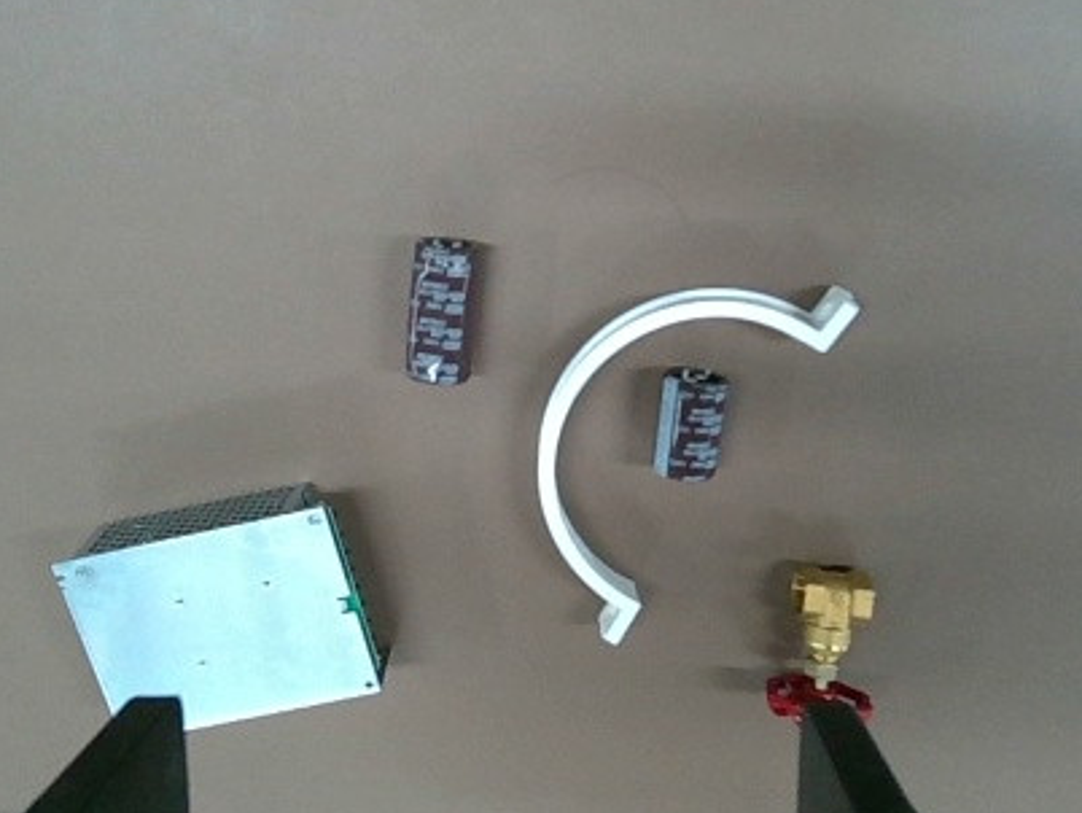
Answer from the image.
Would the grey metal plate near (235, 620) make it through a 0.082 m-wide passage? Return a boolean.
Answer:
False
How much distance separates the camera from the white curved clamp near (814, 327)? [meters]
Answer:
About 0.461 m.
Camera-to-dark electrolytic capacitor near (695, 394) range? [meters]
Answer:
About 0.465 m.
